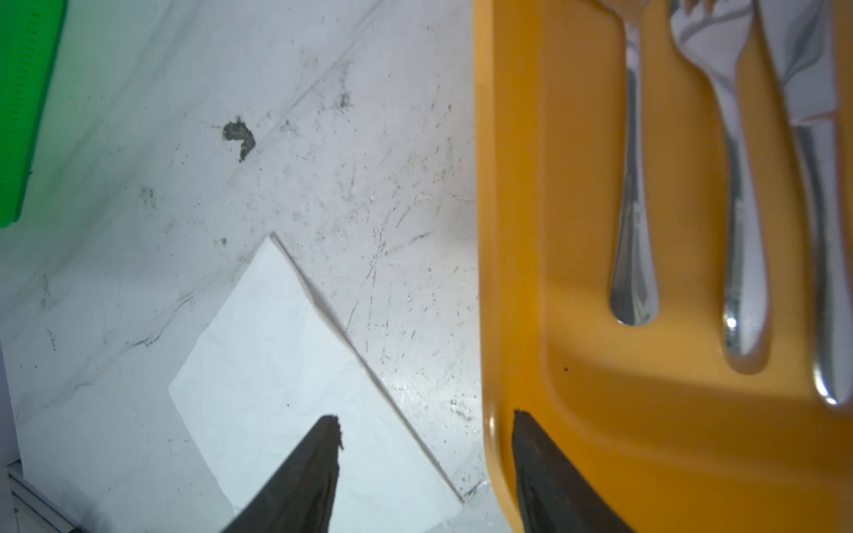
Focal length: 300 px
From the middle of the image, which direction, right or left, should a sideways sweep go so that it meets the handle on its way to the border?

right

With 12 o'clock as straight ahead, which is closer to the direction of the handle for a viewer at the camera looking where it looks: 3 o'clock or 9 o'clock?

3 o'clock

